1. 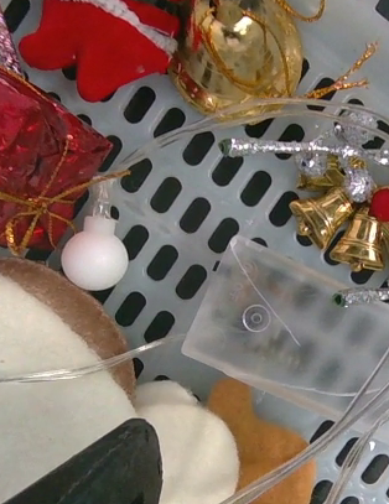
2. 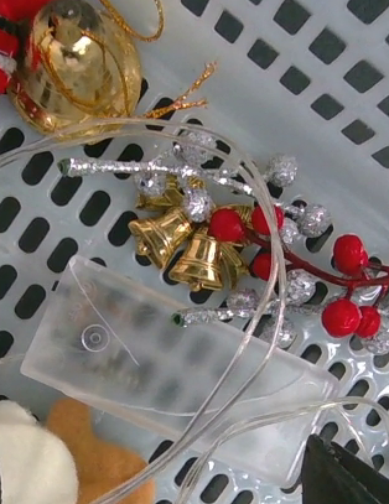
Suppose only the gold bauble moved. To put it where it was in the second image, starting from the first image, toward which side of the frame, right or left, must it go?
left
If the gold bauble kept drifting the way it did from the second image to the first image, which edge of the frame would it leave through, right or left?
right
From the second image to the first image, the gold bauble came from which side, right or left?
left
